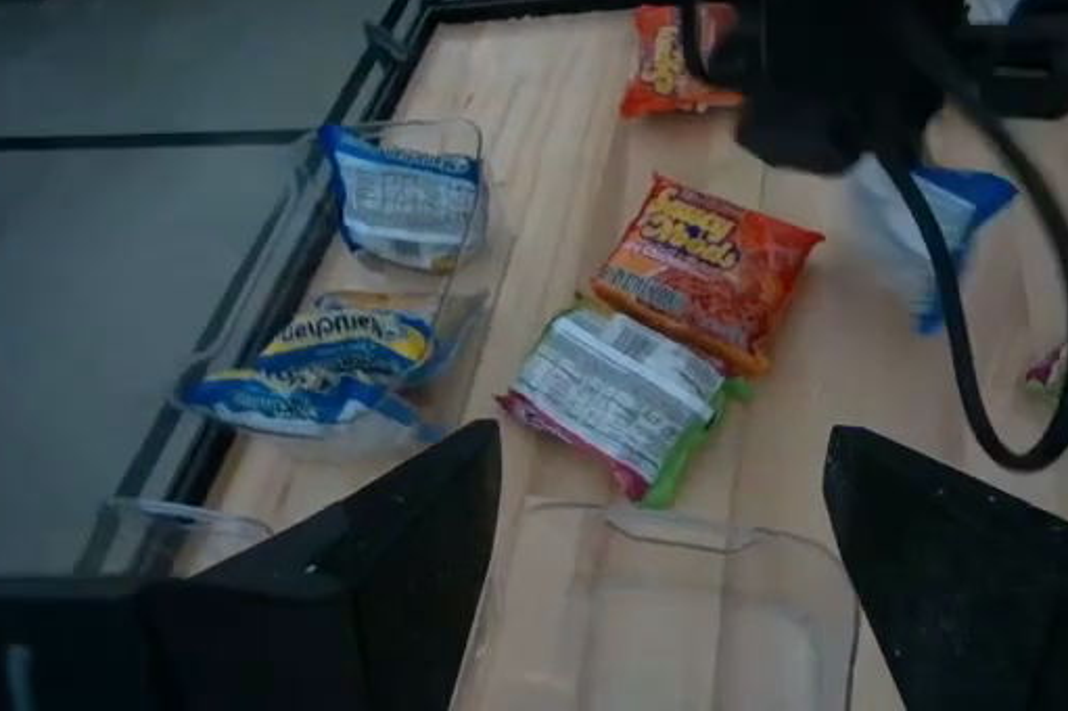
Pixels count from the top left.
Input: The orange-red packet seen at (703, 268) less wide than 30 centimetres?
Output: Yes
